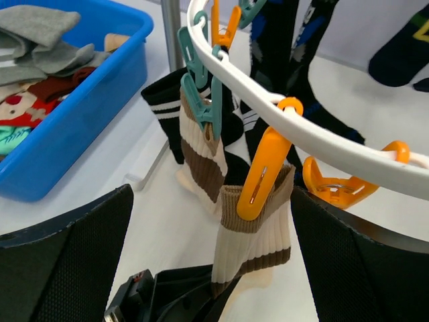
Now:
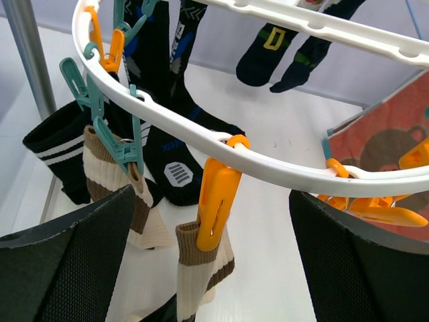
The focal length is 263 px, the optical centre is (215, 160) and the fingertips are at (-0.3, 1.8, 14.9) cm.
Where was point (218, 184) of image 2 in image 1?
[263, 149]
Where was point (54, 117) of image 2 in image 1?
[168, 78]
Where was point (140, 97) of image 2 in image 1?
[219, 57]
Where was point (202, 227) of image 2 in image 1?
[243, 192]
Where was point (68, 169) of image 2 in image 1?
[173, 127]
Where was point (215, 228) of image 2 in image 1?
[256, 197]
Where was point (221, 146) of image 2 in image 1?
[271, 108]
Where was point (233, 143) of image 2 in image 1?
[283, 106]
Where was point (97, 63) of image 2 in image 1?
[199, 28]
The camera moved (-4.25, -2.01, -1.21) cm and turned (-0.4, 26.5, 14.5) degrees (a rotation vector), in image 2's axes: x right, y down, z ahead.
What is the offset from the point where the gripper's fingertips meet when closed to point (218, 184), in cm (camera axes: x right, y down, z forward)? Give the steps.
In image 1: (263, 149)
Lens distortion: small
With the camera's turn undone = (263, 149) rotated by (0.4, -26.5, -14.5) degrees = (135, 151)
Disparity in x = 135 - 218 = -83 px
Pixels from centre = 135 - 215 = -80 px
Depth = (focal length · move right - pixels from centre · move ahead) / disparity = (263 · (-4.25) - (-80) · (-1.21)) / (-83) = (-1117.75 - 96.8) / (-83) = -1214.55 / (-83) = 14.6 cm
Right of the camera = (x - centre x) · depth / focal length = (218 - 215) · 14.6 / 263 = 0.2 cm
Down from the camera = (y - centre y) · depth / focal length = (184 - 160) · 14.6 / 263 = 1.3 cm
From the fingertips = (right, down, depth) - fingertips = (0.2, 1.3, 14.6) - (-0.3, 1.8, 14.9) = (0.5, -0.5, -0.3) cm
Between the fingers? yes
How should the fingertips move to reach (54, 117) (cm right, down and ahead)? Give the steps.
In image 1: (168, 78)
Lens distortion: small
With the camera's turn undone = (168, 78) rotated by (0.4, -26.5, -14.5) degrees = (-7, 91)
Disparity in x = -7 - 54 = -61 px
Pixels from centre = -7 - 215 = -222 px
Depth = (focal length · move right - pixels from centre · move ahead) / disparity = (263 · (-4.25) - (-222) · (-1.21)) / (-61) = (-1117.75 - 268.62) / (-61) = -1386.37 / (-61) = 22.7 cm
Right of the camera ≈ -14.0 cm
Down from the camera ≈ -3.8 cm
From the fingertips = (right, down, depth) - fingertips = (-14.0, -3.8, 22.7) - (-0.3, 1.8, 14.9) = (-13.7, -5.6, 7.8) cm
Between the fingers? no
